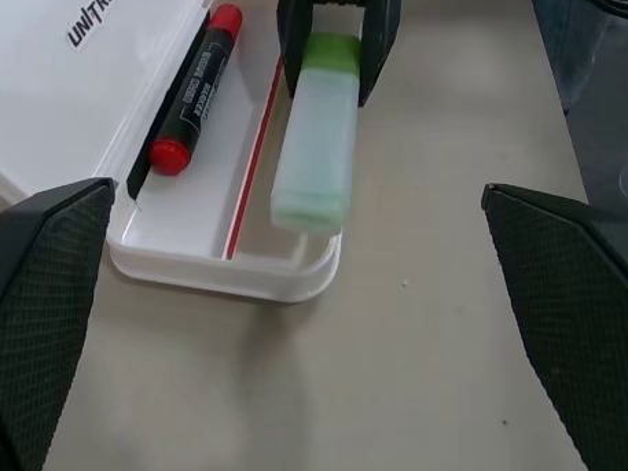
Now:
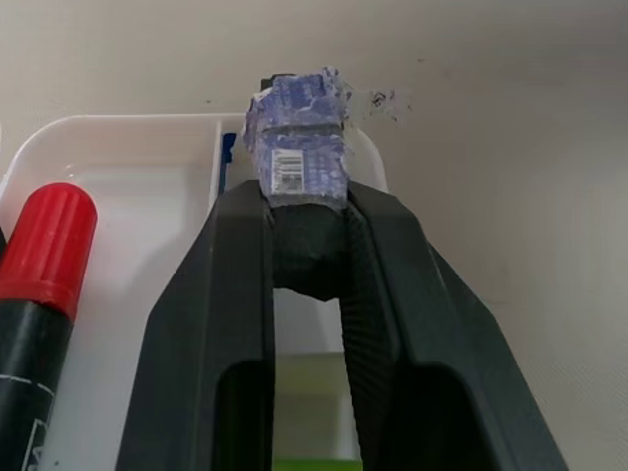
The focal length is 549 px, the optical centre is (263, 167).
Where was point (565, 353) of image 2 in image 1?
[451, 84]
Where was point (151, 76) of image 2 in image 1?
out of view
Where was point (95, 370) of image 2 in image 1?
[272, 70]
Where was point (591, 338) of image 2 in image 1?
[463, 82]
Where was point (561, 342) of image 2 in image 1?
[451, 82]
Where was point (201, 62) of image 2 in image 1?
out of view
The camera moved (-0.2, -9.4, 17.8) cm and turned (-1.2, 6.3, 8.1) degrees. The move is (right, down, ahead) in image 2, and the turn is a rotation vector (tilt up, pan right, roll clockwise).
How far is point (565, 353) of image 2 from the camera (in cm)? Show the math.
Match in image 1: (451, 84)
Lens distortion: small
Without the rotation = (451, 84) rotated by (1.2, -6.3, -8.1) degrees = (373, 54)
Disparity in y = 54 − 353 = -299 px
Pixels from centre = 54 − 167 = -113 px
Depth = (focal length × move down − pixels from centre × move ahead) ÷ disparity = (549 × (-9.4) − (-113) × 17.8) ÷ (-299) = (-5160.6 − (-2011.4)) ÷ (-299) = -3149.2 ÷ (-299) = 10.5 cm
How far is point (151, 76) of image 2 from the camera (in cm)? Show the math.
Match in image 1: out of view, so can't triangulate
Depth by eye ≈ 16.5 cm
